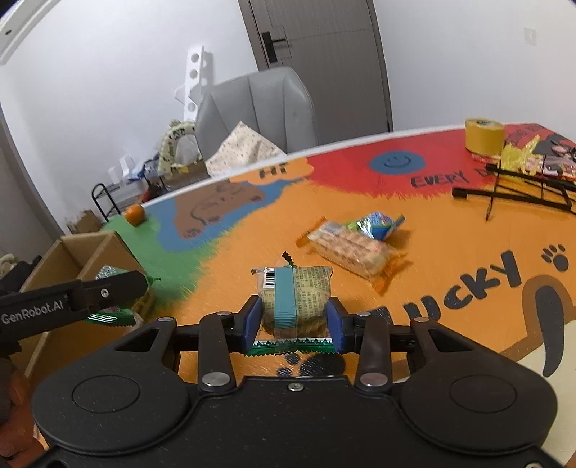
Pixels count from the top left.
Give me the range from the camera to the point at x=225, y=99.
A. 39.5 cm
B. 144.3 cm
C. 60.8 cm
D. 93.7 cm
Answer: D
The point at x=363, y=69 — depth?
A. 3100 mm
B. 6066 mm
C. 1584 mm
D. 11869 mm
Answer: C
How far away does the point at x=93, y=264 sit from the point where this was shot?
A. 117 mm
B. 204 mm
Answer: B
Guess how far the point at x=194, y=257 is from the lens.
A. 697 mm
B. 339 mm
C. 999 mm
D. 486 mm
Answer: B
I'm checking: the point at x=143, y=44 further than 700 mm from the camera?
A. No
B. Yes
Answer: B
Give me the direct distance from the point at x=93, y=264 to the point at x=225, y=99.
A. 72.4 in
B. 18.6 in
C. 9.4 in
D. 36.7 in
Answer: D
